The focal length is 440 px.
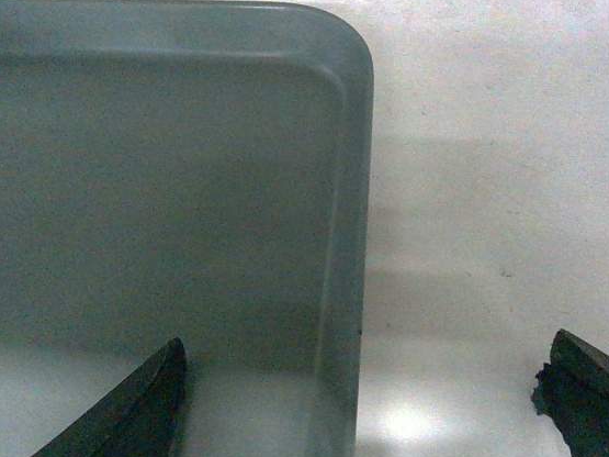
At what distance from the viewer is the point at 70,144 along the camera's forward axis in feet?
0.484

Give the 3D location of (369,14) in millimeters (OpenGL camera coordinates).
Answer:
(27, 87, -183)

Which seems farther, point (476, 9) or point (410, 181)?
point (476, 9)

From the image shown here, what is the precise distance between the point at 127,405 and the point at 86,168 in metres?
0.090

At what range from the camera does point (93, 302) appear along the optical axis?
4.49 inches

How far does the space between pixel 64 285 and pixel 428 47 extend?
0.152 meters

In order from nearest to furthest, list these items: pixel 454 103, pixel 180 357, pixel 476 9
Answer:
1. pixel 180 357
2. pixel 454 103
3. pixel 476 9

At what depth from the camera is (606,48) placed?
16.6 centimetres

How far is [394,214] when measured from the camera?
0.431ft

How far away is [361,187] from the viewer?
0.121 m

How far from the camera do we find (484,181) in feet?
0.445

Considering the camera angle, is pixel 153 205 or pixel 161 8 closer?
pixel 153 205

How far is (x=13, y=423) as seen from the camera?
0.099m

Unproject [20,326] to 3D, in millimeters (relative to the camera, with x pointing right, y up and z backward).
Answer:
(-71, -25, -111)

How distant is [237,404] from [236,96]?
103 mm

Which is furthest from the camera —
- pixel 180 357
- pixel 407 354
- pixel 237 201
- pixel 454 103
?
pixel 454 103

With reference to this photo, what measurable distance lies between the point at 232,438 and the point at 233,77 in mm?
119

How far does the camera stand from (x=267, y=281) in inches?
4.52

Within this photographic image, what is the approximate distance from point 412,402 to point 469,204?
0.062 meters

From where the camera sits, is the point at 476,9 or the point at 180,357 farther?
the point at 476,9

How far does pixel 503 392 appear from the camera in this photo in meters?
0.100

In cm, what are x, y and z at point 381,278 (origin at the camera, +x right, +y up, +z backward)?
(2.1, -1.4, -11.9)

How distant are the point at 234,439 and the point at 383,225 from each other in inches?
2.77
